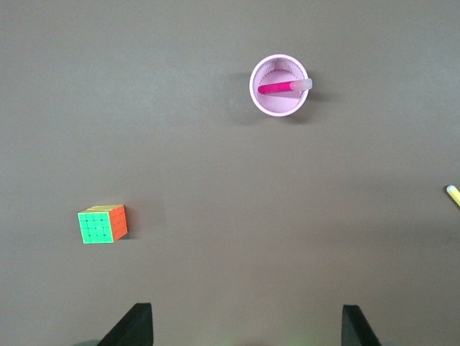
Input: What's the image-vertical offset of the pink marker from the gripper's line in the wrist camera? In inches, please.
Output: up by 8.2
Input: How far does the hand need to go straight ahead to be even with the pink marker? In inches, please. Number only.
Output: 13.0
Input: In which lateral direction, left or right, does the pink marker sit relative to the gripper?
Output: right
